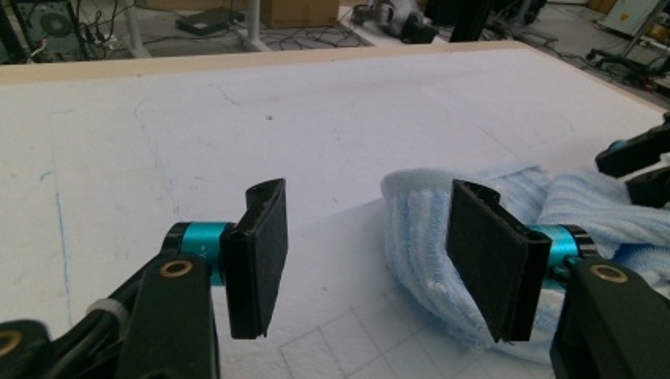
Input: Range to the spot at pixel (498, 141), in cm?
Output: It's roughly 31.7 cm from the lens.
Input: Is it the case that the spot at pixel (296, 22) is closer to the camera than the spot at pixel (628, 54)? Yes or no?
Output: Yes.
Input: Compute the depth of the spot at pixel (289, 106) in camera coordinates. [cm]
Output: Its depth is about 29.8 cm.
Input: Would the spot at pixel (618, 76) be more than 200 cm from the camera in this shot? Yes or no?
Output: Yes.
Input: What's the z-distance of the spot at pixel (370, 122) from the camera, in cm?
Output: About 30.2 cm from the camera.
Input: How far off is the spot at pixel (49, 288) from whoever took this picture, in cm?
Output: It's 14.7 cm away.
